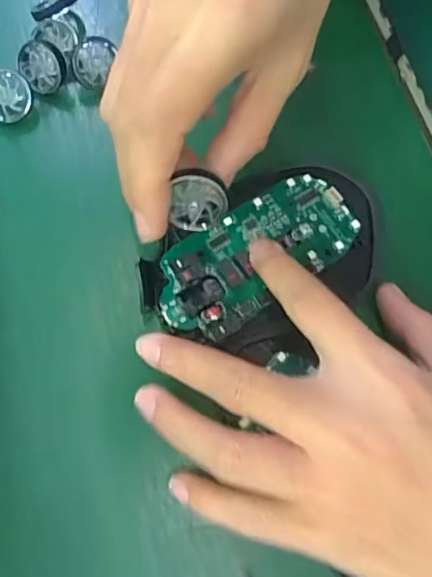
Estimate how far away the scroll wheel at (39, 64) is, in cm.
26.9
